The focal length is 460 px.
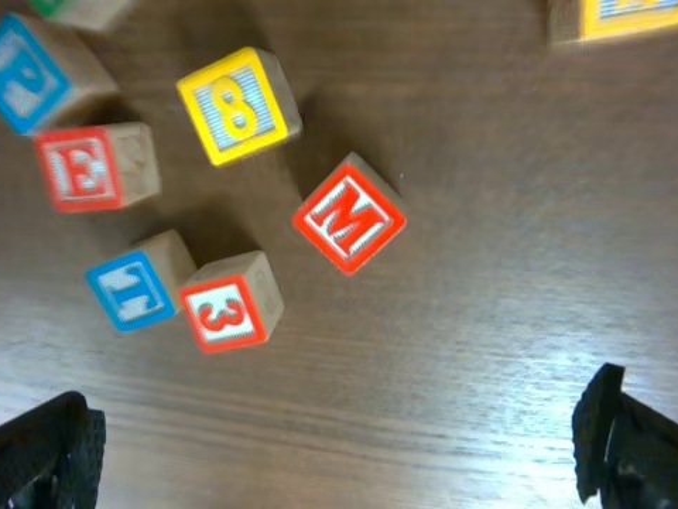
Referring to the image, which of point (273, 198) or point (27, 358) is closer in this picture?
point (273, 198)

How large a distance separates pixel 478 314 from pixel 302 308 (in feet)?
0.254

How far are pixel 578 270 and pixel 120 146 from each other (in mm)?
188

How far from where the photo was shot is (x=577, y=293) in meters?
0.195

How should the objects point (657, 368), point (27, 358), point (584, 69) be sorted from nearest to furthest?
point (584, 69) → point (657, 368) → point (27, 358)

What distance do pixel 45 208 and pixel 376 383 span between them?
17.7 cm

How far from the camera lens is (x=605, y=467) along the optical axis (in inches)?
3.40

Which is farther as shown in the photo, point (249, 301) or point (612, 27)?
point (249, 301)

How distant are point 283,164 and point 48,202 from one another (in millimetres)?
114

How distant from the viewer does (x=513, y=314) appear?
0.201 meters

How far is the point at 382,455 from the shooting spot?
234mm

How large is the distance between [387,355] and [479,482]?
85mm

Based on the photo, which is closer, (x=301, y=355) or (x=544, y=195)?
(x=544, y=195)

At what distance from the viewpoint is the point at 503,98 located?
17.3 centimetres

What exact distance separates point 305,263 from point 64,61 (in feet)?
0.394

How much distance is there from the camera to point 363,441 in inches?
9.14

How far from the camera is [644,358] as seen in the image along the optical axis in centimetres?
20.1

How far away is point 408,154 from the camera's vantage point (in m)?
0.183

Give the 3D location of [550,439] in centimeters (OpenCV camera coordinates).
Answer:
(9.9, 8.7, 22.0)

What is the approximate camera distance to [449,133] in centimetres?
17.9

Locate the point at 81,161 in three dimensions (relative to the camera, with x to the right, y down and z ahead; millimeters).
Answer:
(-96, -34, 165)

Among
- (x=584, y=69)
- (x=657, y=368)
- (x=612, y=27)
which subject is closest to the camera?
(x=612, y=27)

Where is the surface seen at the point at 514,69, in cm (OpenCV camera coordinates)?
(6.4, -6.7, 16.9)
